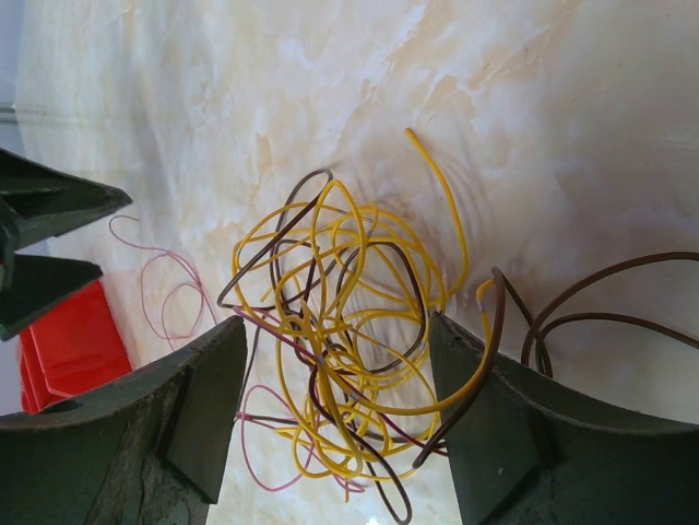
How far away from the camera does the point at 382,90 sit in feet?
0.532

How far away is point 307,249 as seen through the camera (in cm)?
21.1

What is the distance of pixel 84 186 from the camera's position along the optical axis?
26.9cm

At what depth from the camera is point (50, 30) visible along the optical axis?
1.623 feet

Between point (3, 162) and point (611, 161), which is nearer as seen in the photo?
point (611, 161)

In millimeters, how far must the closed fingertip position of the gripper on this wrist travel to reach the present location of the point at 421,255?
40

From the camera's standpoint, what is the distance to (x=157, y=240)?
35.4 centimetres

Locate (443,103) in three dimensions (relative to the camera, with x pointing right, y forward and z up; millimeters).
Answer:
(32, 144, 55)

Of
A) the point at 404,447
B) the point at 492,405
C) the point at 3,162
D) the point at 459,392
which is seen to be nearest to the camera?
the point at 492,405

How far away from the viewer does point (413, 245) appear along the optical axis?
16.1cm

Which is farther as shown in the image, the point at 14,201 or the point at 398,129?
the point at 14,201

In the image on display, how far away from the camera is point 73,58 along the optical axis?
0.448 meters

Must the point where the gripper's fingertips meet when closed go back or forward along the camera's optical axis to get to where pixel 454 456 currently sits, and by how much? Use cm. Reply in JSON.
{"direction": "back", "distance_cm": 3.4}

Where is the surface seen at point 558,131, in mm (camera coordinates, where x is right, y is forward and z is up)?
(59, 120, 38)

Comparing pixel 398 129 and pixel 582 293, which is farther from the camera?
pixel 398 129

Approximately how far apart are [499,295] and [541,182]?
0.038 metres

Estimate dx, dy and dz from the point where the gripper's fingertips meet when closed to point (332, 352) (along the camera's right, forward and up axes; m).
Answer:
(-0.004, 0.040, -0.018)

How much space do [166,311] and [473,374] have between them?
1.066 feet

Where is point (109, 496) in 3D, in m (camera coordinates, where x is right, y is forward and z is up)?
(-0.035, 0.062, -0.034)

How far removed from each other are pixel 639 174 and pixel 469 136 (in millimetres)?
51

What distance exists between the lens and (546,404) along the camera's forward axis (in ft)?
0.250

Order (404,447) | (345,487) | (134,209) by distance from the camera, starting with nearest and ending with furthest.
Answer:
(404,447), (345,487), (134,209)

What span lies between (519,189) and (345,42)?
0.095 meters

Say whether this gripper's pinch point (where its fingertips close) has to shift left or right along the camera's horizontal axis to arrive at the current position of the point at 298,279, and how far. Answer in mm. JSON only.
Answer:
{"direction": "left", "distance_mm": 22}

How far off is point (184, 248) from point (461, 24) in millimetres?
251

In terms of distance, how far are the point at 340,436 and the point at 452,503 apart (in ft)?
0.214

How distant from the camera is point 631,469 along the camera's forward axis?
0.050 meters
